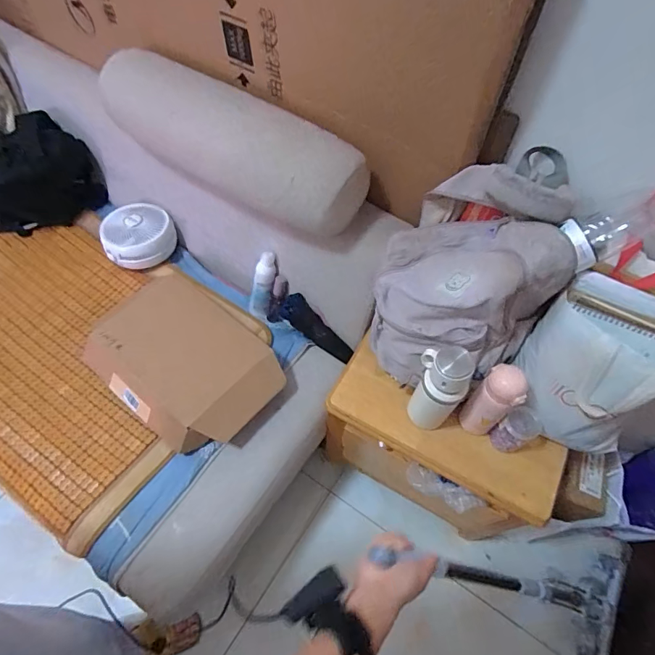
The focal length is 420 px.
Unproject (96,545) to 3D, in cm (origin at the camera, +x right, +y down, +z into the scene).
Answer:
(-47.3, 44.8, 85.2)

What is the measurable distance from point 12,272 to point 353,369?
3.471 ft

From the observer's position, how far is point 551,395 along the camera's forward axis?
0.784 meters

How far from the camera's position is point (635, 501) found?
1.047 metres

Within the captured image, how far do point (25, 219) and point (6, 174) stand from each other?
0.442ft

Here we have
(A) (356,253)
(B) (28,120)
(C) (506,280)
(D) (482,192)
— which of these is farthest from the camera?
(B) (28,120)

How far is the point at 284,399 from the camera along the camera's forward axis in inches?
40.01

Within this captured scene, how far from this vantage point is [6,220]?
1265 millimetres

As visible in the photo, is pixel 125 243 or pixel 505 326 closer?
pixel 505 326

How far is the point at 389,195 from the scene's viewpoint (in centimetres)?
101.1

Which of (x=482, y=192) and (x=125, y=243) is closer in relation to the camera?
(x=482, y=192)

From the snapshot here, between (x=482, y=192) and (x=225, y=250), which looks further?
(x=225, y=250)

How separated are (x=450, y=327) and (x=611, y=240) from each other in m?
0.293

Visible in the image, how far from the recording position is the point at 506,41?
652mm

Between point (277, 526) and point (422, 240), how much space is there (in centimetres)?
94.5

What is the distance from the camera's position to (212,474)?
929 millimetres

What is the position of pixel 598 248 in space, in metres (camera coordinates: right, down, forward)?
(0.452, -0.131, 0.701)

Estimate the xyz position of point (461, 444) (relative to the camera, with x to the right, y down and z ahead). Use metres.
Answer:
(0.277, 0.242, 0.853)

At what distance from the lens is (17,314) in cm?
116.5

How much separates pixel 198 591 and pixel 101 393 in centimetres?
50.7

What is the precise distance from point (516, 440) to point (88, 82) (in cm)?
135.4

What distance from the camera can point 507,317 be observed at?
744mm

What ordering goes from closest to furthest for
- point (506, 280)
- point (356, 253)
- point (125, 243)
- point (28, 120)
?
point (506, 280) < point (356, 253) < point (125, 243) < point (28, 120)
